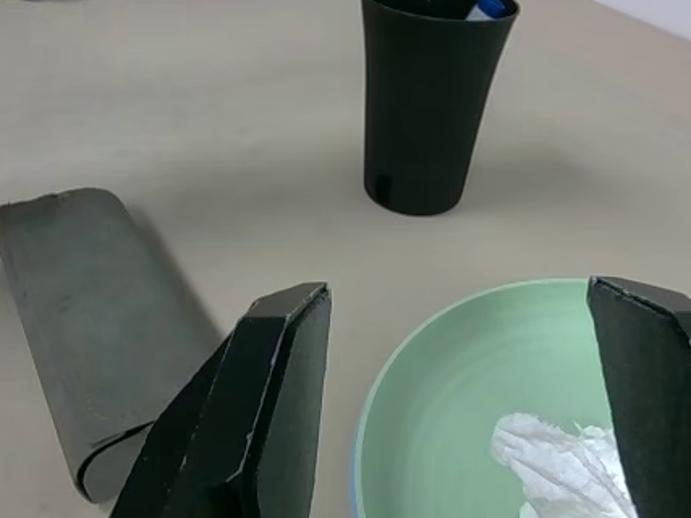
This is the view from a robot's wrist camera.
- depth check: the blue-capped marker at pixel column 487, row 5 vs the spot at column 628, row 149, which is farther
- the spot at column 628, row 149
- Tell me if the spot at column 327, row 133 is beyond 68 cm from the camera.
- no
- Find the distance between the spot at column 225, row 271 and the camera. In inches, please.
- 11.7 in
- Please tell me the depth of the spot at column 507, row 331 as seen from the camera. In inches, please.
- 9.5 in
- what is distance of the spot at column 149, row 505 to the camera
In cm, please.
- 6.2 cm
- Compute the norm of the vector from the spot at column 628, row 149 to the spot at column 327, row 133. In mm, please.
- 204 mm
